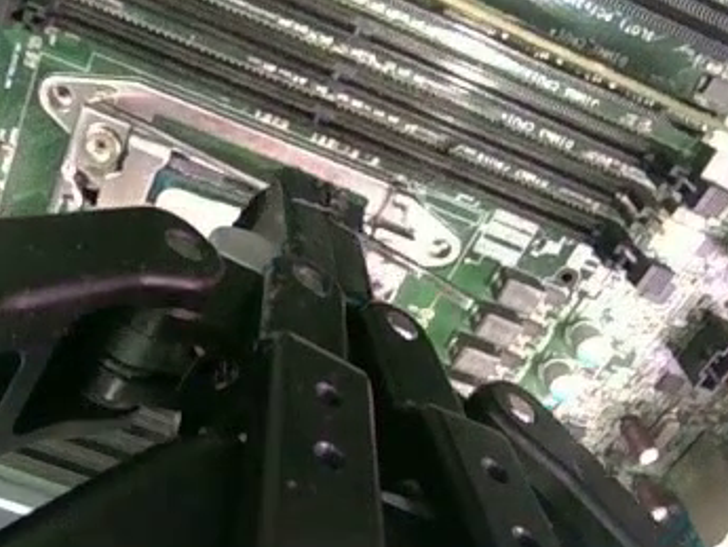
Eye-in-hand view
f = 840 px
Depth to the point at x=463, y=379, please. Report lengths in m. 0.216 m
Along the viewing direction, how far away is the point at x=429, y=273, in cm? 20.7 cm
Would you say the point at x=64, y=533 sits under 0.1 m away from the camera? yes
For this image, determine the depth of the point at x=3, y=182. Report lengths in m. 0.188 m
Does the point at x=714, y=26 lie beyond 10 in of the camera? no
